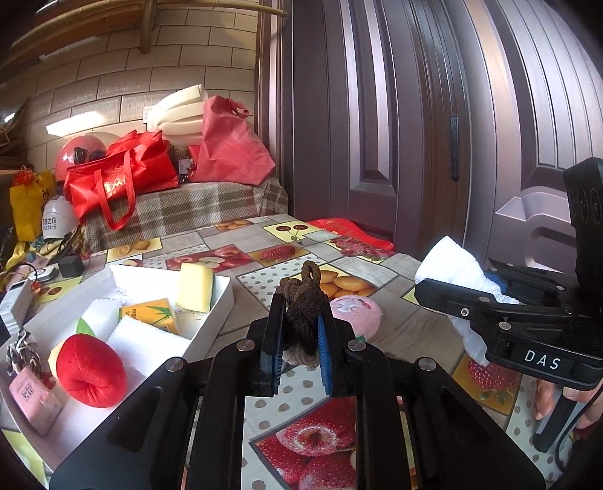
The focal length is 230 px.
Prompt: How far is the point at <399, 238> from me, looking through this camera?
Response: Maybe 0.701 m.

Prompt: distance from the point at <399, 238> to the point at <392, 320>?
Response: It comes to 0.502 m.

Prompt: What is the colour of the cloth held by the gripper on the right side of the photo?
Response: The cloth held by the gripper on the right is white.

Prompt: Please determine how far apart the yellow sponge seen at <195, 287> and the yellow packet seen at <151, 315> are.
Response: Close to 0.067 m.

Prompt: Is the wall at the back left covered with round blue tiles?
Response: No, the tiles are rectangular and beige.

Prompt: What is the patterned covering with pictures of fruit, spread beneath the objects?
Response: It is a tablecloth printed with pictures of fruit.

